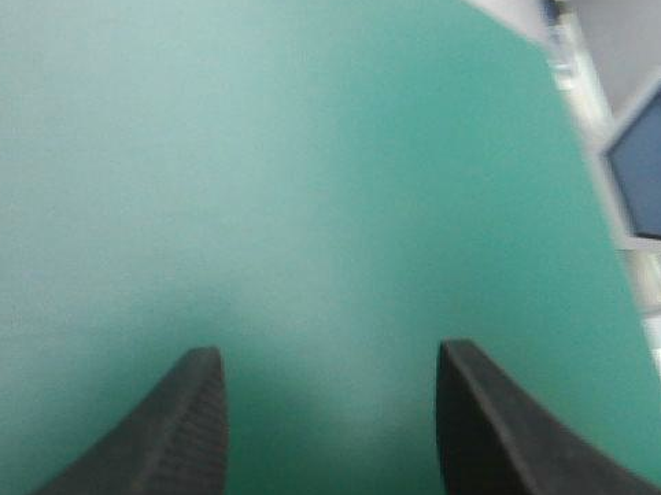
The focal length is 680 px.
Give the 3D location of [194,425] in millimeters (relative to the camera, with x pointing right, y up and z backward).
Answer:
(-19, -25, -97)

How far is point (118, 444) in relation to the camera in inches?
3.40

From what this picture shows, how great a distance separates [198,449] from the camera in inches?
3.90

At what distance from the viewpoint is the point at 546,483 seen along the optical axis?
75 millimetres

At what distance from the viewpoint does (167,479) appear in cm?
8.5

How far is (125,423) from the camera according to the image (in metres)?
0.092

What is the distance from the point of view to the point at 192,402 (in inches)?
3.80

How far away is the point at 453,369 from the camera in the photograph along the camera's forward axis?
0.106m

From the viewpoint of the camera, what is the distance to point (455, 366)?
0.345 feet

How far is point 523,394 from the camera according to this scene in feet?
0.317
